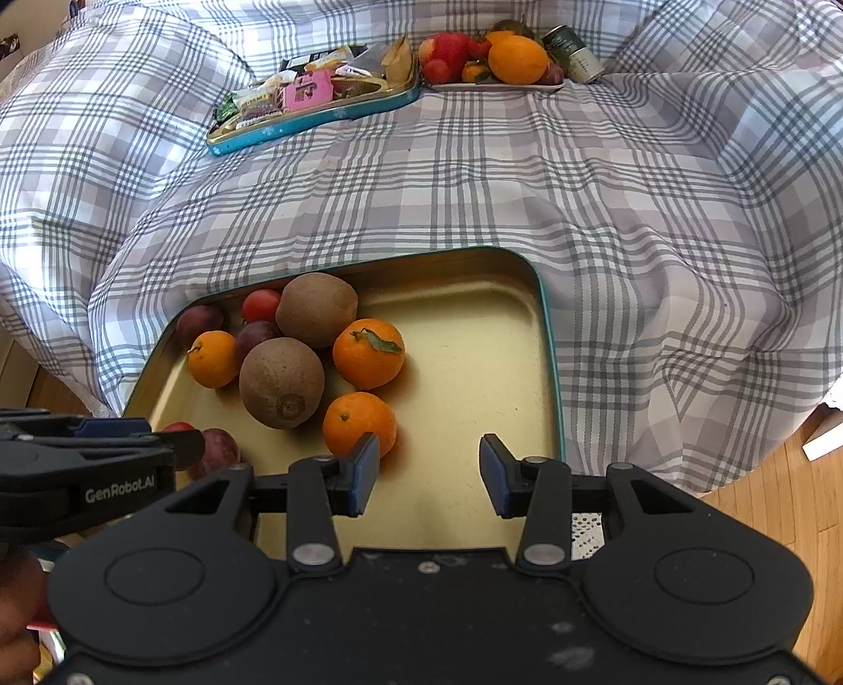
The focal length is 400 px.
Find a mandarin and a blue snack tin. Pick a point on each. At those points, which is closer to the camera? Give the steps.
Mandarin: pixel (359, 422), depth ≈ 19.7 cm
Blue snack tin: pixel (316, 114), depth ≈ 41.4 cm
Comparison: 19.7 < 41.4
Closer: mandarin
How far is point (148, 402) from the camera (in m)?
0.263
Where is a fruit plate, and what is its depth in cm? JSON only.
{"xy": [496, 85], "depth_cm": 41.7}
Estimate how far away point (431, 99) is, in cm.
41.9
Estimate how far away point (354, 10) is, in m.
0.453
